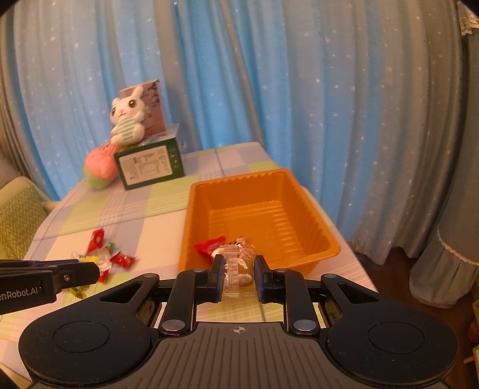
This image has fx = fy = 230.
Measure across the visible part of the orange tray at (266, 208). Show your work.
Physical size ≈ 22.6 cm
Opposite edges: (186, 219), (324, 222)
Apparent size = √((324 - 186)² + (222 - 219)²) = 138 px
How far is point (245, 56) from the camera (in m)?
0.708
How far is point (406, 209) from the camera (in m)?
0.932
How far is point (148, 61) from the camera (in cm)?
76.7
